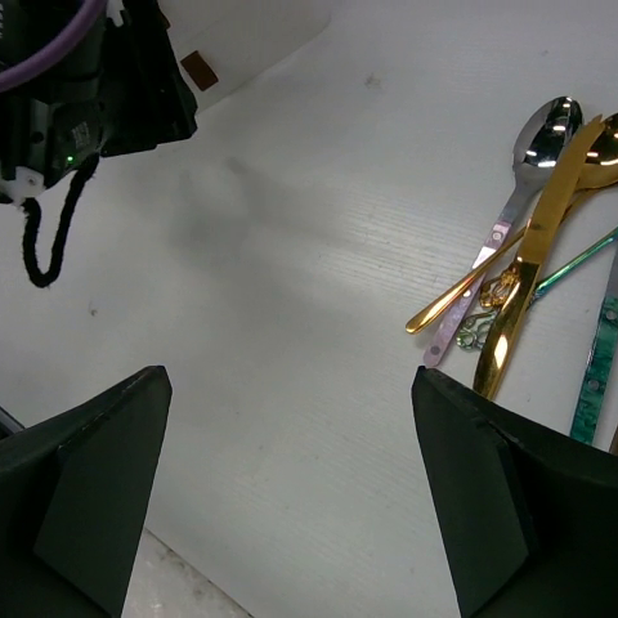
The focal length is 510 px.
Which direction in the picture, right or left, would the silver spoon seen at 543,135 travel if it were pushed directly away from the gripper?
right

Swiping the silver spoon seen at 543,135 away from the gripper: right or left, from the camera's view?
right

